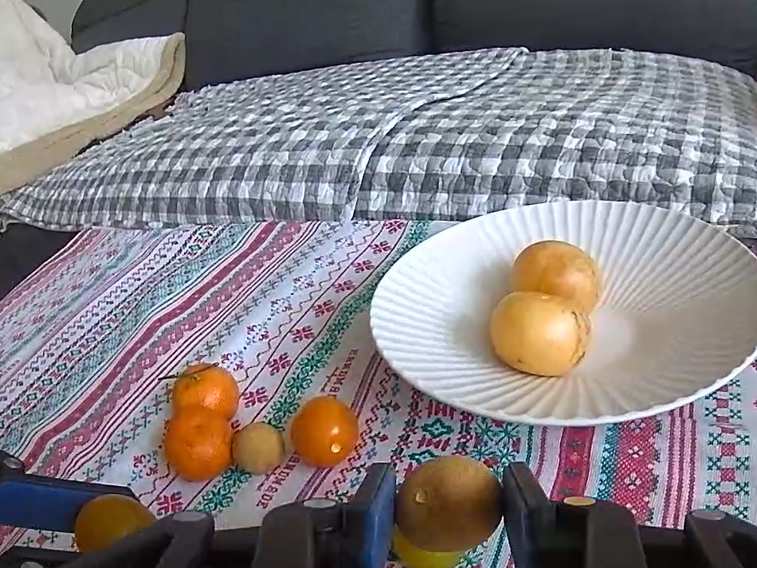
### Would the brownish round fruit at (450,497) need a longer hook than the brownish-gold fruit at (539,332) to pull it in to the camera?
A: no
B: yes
A

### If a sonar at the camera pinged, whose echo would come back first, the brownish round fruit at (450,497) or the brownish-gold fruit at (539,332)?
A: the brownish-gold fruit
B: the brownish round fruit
B

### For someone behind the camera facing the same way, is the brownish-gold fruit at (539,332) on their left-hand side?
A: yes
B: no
B

